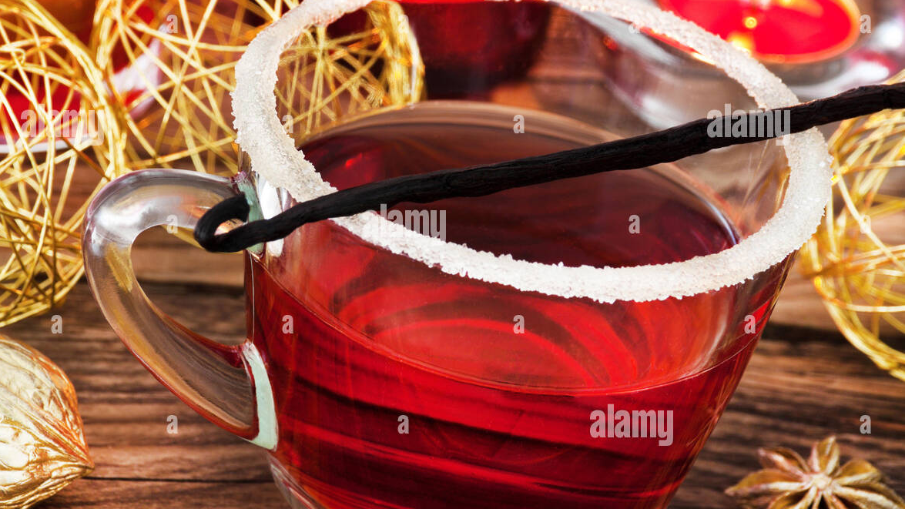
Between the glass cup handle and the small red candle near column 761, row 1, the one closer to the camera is the glass cup handle.
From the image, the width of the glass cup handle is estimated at 26 millimetres.
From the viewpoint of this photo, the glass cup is 221 millimetres away.
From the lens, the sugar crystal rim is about 203 millimetres away.
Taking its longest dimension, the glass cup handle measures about 42 millimetres.
